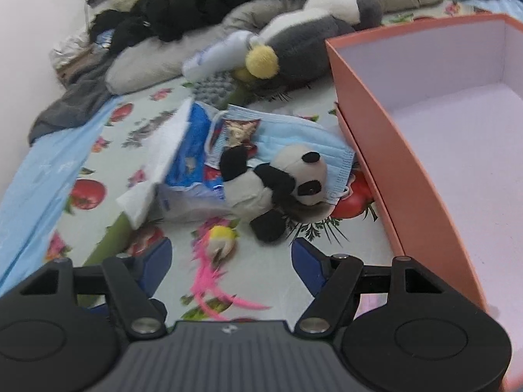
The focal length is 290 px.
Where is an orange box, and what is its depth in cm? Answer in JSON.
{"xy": [435, 112], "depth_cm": 30.3}
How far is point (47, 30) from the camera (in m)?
1.508
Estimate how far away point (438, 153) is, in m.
0.266
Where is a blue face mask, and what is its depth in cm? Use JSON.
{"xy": [276, 131], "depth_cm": 35.4}
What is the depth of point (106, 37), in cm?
149.7
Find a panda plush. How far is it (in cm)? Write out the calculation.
Position in the image: (281, 187)
Edges: (224, 195), (325, 189)
Size in the image = sqrt((325 - 224)^2 + (195 - 189)^2) = 101 px
True size ≈ 10.2 cm
Distance from the camera = focal length * true size / size in the image = 290 * 10.2 / 101 = 29.3 cm
